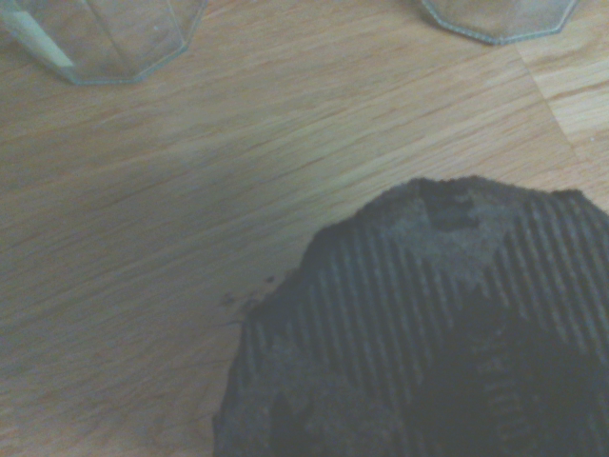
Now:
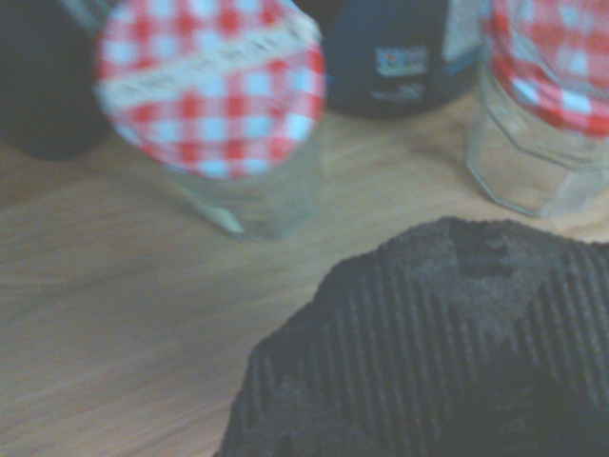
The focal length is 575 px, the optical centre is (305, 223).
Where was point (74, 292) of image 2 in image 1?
out of view
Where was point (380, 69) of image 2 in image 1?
out of view
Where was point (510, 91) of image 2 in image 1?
out of view
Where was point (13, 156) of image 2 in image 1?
out of view
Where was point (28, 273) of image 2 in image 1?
out of view
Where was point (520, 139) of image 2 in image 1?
out of view
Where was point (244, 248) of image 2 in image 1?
[85, 98]
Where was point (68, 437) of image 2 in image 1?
out of view
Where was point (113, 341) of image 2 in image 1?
out of view
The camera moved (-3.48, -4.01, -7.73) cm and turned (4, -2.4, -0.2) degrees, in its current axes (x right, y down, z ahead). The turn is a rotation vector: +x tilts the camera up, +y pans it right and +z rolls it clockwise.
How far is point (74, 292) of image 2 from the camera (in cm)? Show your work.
Same point in image 1: out of view, so can't triangulate
Depth by eye ≈ 27.7 cm
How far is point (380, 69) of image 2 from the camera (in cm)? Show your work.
Same point in image 1: out of view, so can't triangulate
Depth by eye ≈ 24.6 cm
